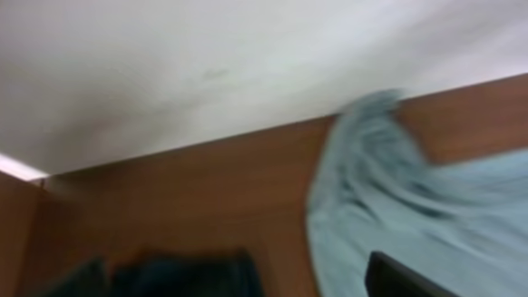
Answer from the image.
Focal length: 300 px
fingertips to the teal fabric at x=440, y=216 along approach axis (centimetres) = 26.3
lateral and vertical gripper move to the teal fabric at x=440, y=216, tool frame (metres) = 0.281 right; 0.172 down
